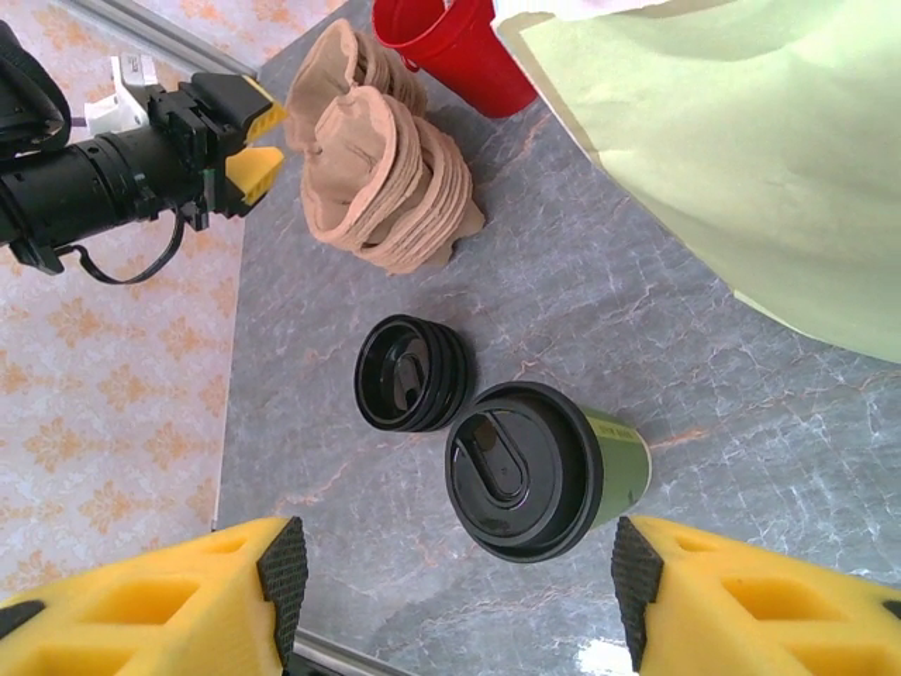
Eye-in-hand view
To keep a tool well away from the coffee, on which side of the carriers should it wait, right or left in the image?
[A] right
[B] left

B

If the coffee is tapped gently on its right side as the camera sees it, so it shifts a bit, are the carriers and the coffee closer together or further apart afterwards?
[A] closer together
[B] further apart

A

If the camera turned away from the bag @ 718,141 by mistake, from which edge of the view would the bag @ 718,141 leave, right or left?
[A] left
[B] right

B

